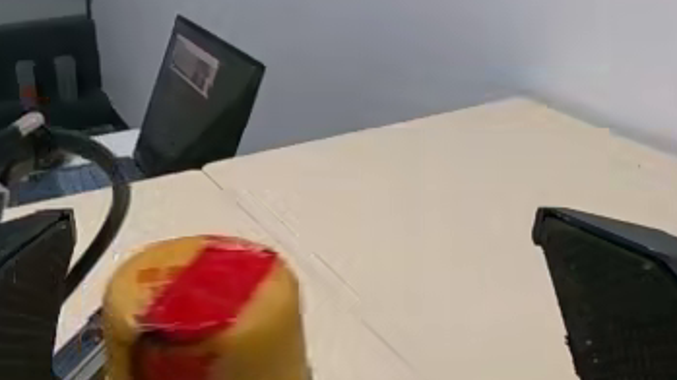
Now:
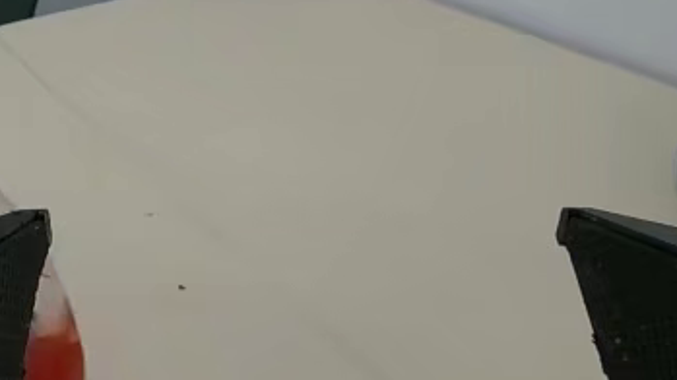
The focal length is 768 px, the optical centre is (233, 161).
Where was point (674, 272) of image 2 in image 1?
on the gripper
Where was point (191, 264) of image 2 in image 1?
out of view
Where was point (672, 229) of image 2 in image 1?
on the gripper
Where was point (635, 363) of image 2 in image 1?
on the gripper
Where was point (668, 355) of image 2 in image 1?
on the gripper
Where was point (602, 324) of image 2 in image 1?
on the gripper
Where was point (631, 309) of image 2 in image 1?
on the gripper
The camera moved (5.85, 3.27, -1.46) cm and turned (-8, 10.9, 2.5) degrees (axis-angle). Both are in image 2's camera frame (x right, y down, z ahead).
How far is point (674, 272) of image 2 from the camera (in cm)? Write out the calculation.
Same point in image 1: it moves with the camera, so can't triangulate
Estimated depth ≈ 7.9 cm
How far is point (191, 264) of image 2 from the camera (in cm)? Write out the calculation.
Same point in image 1: out of view, so can't triangulate
Estimated depth ≈ 40.7 cm
